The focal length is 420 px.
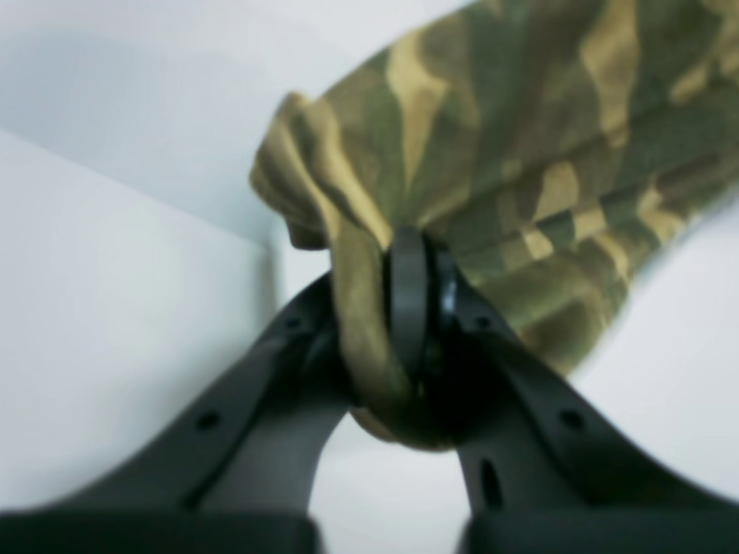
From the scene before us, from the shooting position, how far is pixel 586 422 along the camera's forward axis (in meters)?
0.059

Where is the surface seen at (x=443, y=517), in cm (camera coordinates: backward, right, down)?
(-39.1, 7.0, 22.9)

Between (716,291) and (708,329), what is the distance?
0.030m

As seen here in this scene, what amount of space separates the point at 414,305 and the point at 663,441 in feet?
1.040

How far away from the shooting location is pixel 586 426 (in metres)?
0.058

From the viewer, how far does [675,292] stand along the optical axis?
1.036ft

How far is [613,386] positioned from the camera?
32.7cm

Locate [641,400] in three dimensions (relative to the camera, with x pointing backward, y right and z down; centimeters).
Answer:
(-31.2, 21.2, 9.6)

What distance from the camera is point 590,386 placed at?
0.337m

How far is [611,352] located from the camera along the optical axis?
13.18 inches

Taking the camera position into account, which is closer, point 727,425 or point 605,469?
point 605,469

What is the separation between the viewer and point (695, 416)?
0.288 m

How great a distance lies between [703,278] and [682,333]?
0.045m

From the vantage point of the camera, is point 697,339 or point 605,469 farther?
point 697,339

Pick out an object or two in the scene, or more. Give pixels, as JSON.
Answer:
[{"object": "cloth", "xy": [548, 155]}]

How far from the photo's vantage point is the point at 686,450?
11.26 inches
